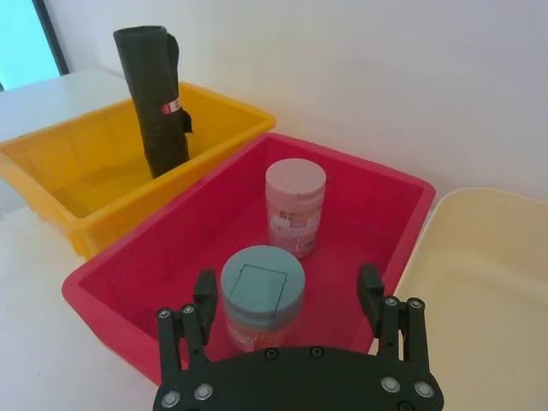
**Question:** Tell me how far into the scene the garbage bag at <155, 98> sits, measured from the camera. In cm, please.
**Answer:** 31.9

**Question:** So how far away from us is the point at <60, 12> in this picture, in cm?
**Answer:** 63.5

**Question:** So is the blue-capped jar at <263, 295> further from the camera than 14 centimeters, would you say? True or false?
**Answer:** True

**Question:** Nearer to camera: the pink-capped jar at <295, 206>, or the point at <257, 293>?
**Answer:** point at <257, 293>

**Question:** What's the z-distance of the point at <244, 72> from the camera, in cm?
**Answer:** 43.7

